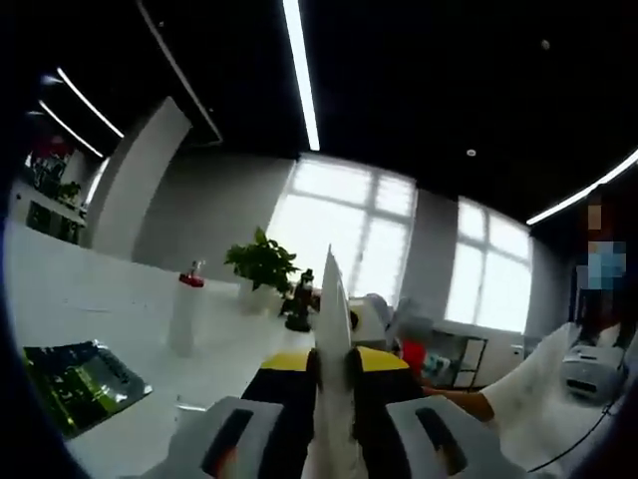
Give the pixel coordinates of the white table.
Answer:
[120, 309]

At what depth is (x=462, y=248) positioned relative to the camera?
7.840ft

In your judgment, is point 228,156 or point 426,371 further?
point 228,156

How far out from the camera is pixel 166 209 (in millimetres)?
2633

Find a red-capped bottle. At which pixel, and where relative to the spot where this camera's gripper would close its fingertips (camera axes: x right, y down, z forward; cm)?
(183, 317), offset (-22.9, 5.5, 14.3)

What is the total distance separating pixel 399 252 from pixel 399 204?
2.146 feet

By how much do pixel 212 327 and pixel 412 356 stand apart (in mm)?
1424

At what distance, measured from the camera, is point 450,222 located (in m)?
2.50

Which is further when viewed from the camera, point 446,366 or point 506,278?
point 506,278

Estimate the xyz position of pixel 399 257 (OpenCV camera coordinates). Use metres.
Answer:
(0.846, 0.081, 2.464)

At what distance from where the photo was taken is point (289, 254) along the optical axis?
1.03 meters

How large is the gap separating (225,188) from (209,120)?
1.04m

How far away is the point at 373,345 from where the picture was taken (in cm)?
20.5

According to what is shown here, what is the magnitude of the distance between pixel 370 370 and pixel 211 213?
303.8 cm

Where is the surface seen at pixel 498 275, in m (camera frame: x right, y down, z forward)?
(2.385, 0.346, 2.253)

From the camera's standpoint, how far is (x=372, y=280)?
7.910 ft

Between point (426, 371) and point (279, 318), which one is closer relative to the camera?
point (279, 318)

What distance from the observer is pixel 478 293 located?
222.6 centimetres

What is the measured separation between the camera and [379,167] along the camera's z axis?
2.73 metres
